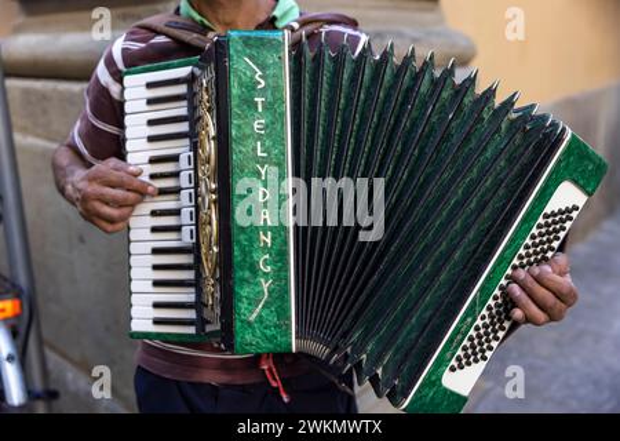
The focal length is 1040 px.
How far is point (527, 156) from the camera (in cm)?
143.1
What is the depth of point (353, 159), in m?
1.440
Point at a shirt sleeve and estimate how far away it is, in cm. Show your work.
Location: (102, 110)
Edges: (91, 163), (116, 40)
Size in pixels = √((116 - 91)² + (163 - 40)²) = 126 px
Physical size ≈ 19.9 cm
Depth = focal length · physical size / size in pixels = 1040 · 19.9 / 126 = 164.3 cm
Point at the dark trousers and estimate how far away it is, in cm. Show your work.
Location: (241, 397)
Edges: (137, 394), (354, 400)
Size in pixels = √((354 - 137)² + (400 - 394)²) = 217 px
Physical size ≈ 34.1 cm
Depth = focal length · physical size / size in pixels = 1040 · 34.1 / 217 = 163.4 cm
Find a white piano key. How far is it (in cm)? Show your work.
Location: (156, 76)
Edges: (123, 81), (190, 70)
Size in pixels = √((190 - 123)² + (81 - 70)²) = 68 px
Physical size ≈ 9.8 cm
Depth = focal length · physical size / size in pixels = 1040 · 9.8 / 68 = 149.9 cm
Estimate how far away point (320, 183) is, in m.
1.427
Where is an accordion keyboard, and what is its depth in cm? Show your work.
Location: (166, 208)
Edges: (160, 70), (166, 332)
Size in pixels = √((166 - 160)² + (332 - 70)²) = 262 px
Physical size ≈ 37.6 cm
Depth = focal length · physical size / size in pixels = 1040 · 37.6 / 262 = 149.3 cm
